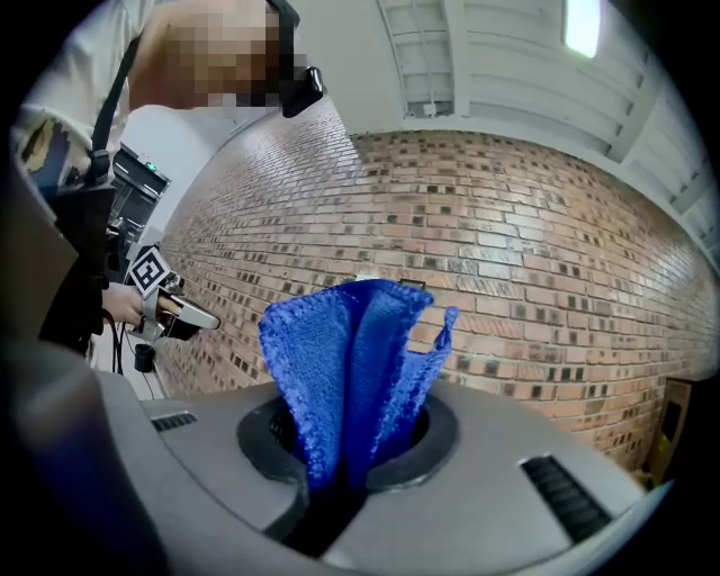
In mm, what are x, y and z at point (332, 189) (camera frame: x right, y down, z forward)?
(-153, -503, 825)

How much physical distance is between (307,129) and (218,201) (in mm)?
1145

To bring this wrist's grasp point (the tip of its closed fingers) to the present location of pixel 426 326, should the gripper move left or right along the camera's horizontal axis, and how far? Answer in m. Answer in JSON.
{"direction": "right", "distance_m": 0.216}

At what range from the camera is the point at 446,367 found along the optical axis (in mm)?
459

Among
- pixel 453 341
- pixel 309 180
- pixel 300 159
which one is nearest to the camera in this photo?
pixel 453 341

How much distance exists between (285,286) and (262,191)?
2.826 feet

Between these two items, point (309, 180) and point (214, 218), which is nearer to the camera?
point (309, 180)

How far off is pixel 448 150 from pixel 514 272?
69.7cm

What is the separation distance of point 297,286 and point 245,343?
0.401m

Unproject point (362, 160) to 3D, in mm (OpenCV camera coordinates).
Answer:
(8, -697, 830)

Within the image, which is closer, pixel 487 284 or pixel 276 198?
pixel 487 284

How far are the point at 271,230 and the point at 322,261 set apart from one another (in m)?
0.442

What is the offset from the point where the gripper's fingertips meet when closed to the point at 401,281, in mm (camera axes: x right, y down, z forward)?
(144, -62, 472)

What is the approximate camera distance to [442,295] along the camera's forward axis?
526mm

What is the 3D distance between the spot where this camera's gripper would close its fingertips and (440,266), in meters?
0.541

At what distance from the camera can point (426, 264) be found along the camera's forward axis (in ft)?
1.874

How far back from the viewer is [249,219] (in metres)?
1.004

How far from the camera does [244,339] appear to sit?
0.723 metres

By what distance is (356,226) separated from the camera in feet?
2.322

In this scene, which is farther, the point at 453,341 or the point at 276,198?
the point at 276,198

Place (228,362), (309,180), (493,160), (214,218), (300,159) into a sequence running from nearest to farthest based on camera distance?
(493,160)
(228,362)
(309,180)
(300,159)
(214,218)

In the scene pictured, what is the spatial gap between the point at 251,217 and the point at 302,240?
0.571 meters

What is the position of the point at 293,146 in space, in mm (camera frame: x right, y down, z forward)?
(-588, -1186, 1169)

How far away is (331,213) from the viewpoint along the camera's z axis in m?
0.774

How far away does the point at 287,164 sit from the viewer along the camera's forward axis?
1077mm

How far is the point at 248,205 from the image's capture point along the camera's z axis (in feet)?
3.534

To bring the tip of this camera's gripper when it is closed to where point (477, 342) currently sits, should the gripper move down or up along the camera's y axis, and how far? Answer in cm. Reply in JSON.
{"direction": "down", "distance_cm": 12.6}
